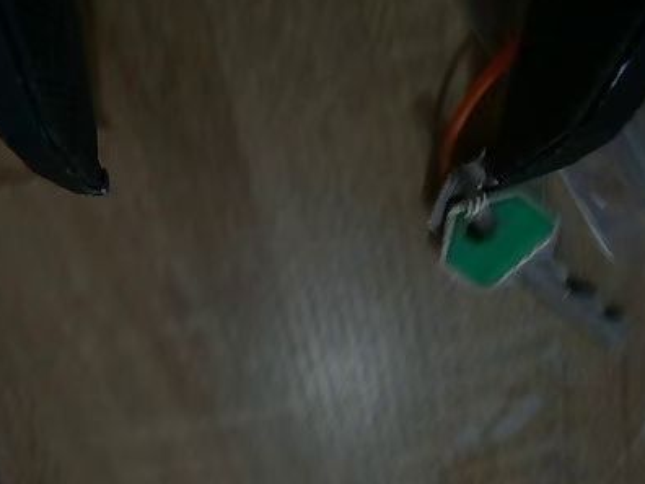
> Estimate how far from the lens the keys is.
12.7 cm.
> Give me the depth of the spot at (523, 390).
14.9 cm.
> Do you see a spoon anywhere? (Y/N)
N.
> How far back from the lens is the spot at (364, 170)?
12.7 cm.
